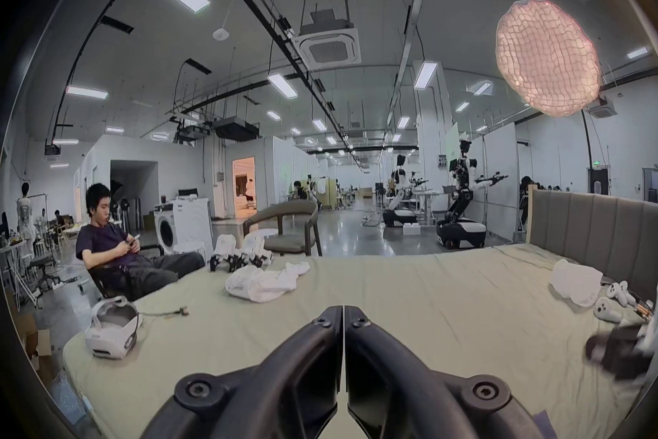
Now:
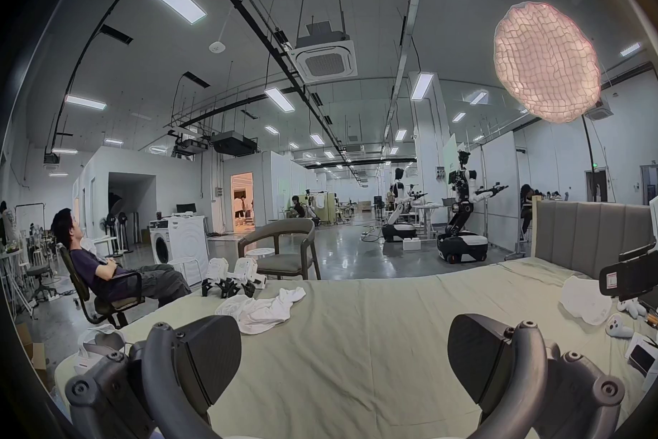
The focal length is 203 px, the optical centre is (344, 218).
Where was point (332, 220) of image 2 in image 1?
[334, 205]
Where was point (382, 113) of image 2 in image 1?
[385, 100]
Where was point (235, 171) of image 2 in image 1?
[236, 156]
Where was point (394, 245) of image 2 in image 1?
[394, 230]
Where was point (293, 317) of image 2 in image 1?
[300, 288]
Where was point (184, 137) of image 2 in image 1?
[186, 123]
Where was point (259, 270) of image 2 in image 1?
[265, 246]
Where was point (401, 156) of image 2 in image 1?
[403, 144]
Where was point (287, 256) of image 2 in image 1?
[290, 236]
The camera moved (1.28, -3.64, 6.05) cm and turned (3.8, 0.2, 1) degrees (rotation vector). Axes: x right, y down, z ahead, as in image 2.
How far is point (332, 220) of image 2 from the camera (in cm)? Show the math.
In image 1: (334, 205)
Lens distortion: small
Without the rotation = (334, 205) rotated by (-3.8, -0.2, -1) degrees = (333, 219)
Parallax in x = 333 − 332 = 1 px, too small to triangulate
Depth by eye ≈ 746.2 cm
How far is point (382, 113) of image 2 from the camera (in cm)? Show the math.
In image 1: (385, 100)
Lens distortion: too large to triangulate
Depth by eye ≈ 721.8 cm
